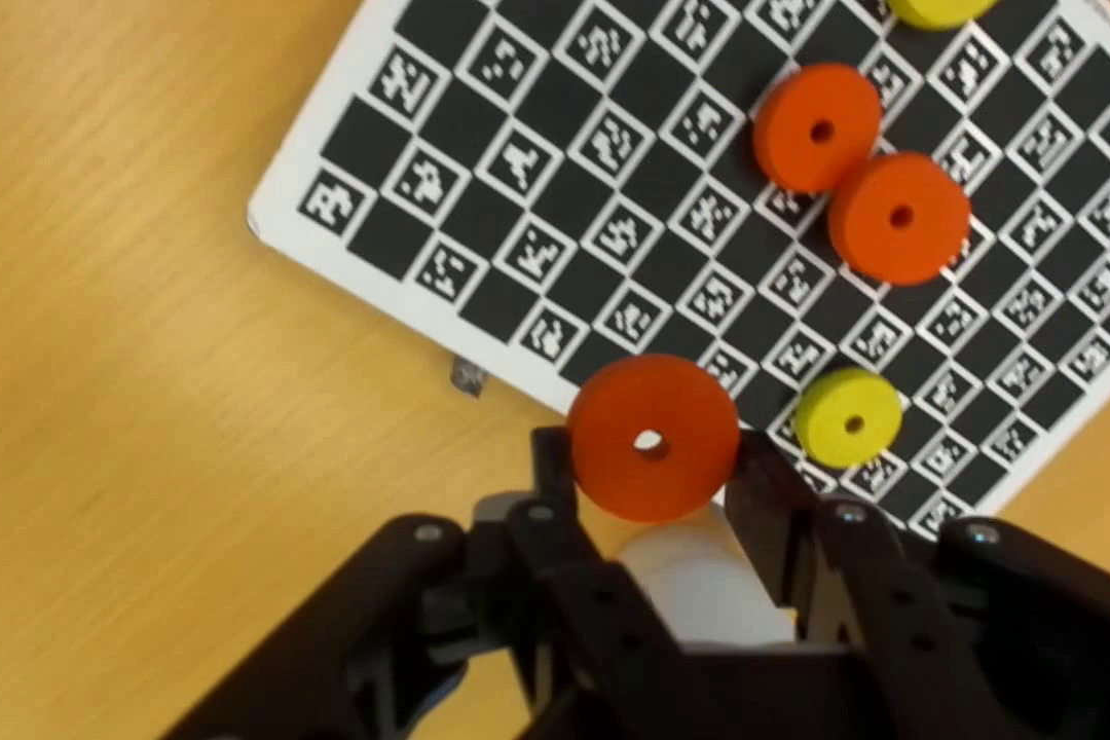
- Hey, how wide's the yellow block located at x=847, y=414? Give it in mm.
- 37 mm
